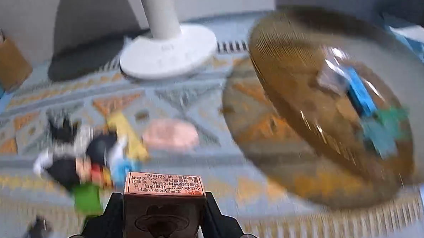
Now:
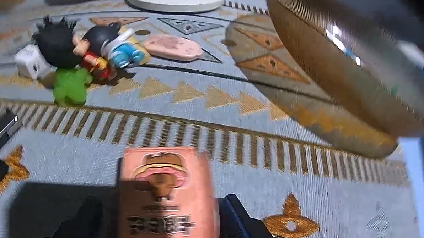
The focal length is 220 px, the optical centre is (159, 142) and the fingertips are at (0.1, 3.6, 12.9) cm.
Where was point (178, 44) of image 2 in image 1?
[174, 135]
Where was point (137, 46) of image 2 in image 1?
[134, 152]
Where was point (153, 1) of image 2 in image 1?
[147, 71]
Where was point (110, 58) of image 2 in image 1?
[112, 174]
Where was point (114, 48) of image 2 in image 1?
[113, 162]
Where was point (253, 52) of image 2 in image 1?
[252, 116]
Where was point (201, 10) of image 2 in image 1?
[195, 67]
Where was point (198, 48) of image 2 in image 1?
[193, 132]
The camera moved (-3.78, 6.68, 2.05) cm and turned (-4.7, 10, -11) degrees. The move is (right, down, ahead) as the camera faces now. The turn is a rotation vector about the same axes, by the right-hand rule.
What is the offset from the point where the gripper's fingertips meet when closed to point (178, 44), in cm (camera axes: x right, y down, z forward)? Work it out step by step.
Match in image 1: (174, 135)
Lens distortion: too large to triangulate
Estimated depth ≈ 19.4 cm
Right of the camera ≈ 1.9 cm
Down from the camera ≈ -9.4 cm
From the fingertips = (right, down, depth) - fingertips = (1.9, -9.4, 19.4) - (0.1, 3.6, 12.9) = (1.8, -13.0, 6.5) cm
Between the fingers? no
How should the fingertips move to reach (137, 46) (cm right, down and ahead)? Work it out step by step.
Match in image 1: (134, 152)
Lens distortion: too large to triangulate
Estimated depth ≈ 18.6 cm
Right of the camera ≈ -2.0 cm
Down from the camera ≈ -8.7 cm
From the fingertips = (right, down, depth) - fingertips = (-2.0, -8.7, 18.6) - (0.1, 3.6, 12.9) = (-2.1, -12.3, 5.7) cm
Between the fingers? no
